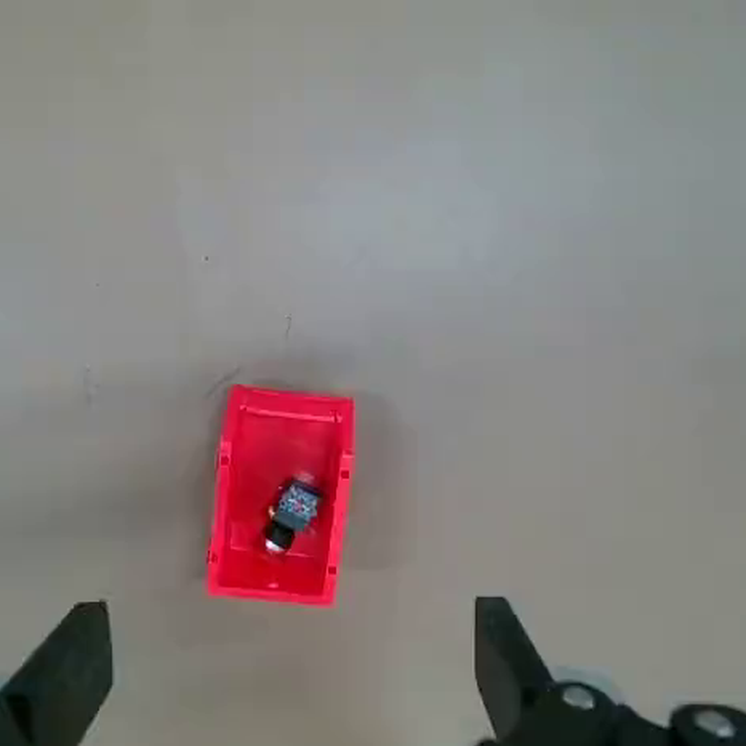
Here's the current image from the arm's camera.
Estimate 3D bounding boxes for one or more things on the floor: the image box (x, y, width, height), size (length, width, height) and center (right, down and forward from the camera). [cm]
red plastic tray: [208, 386, 147, 219], [17.0, 11.0, 9.5], [-8.1, 10.3, 55.4] cm

